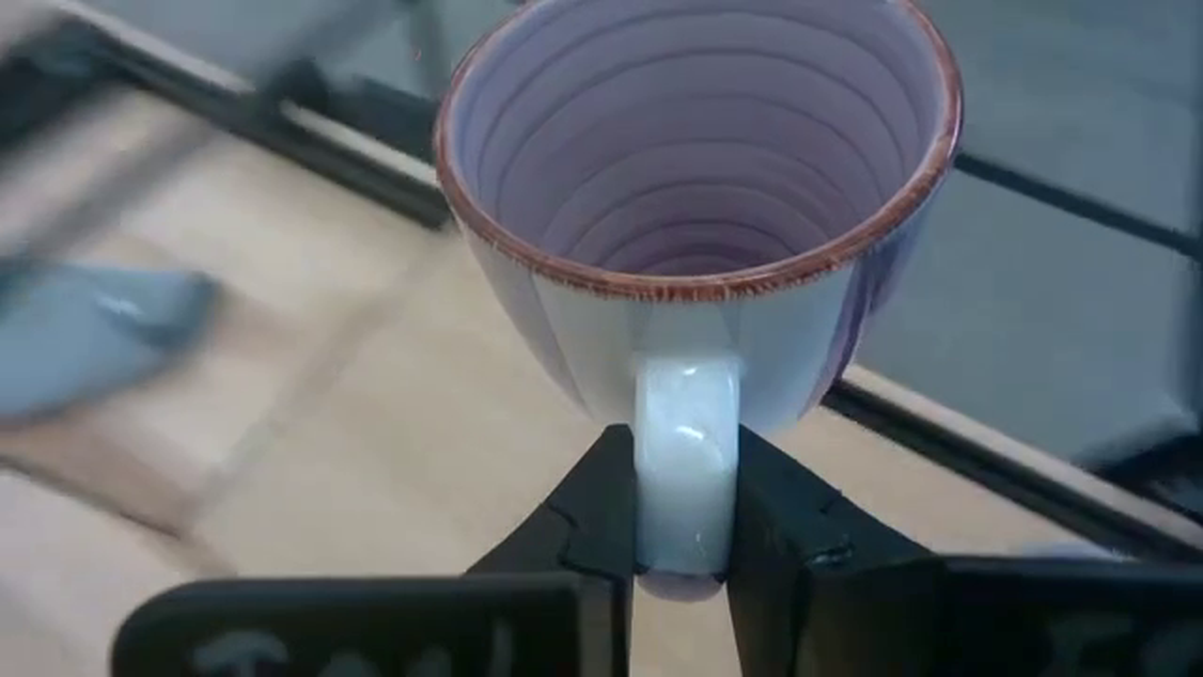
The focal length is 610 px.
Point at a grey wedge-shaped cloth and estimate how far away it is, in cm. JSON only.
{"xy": [102, 326], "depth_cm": 31.4}
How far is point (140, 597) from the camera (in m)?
0.281
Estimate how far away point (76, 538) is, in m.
0.293
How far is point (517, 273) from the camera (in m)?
0.090
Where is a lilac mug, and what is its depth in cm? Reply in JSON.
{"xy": [696, 147], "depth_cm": 14.2}
